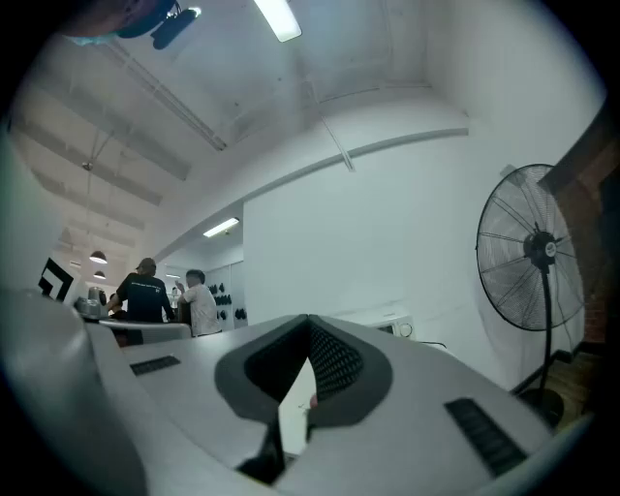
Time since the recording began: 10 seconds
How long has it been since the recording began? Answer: 10 seconds
Range to the spot @ (x=389, y=326) (cm)? Answer: 46.8 centimeters
Does the camera see the surface at (x=401, y=272) at a greater distance than the surface at (x=285, y=136)? Answer: nope
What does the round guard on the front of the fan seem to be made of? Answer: It seems to be made of thin metal wire.
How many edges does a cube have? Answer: 12 edges
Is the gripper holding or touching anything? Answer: There is a thin, pale, pointed piece between the dark gripper fingers, but it isn't clear whether they are gripping it.
what depth is the surface at (x=431, y=238) at
Give it in cm. Answer: 69.7 centimeters
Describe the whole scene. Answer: This is a fisheye view of a bright indoor room with white walls and a high white ceiling. A large fan on a stand is on the right, and people are gathered in the background on the left. Part of a grey device with dark jaws fills the foreground.
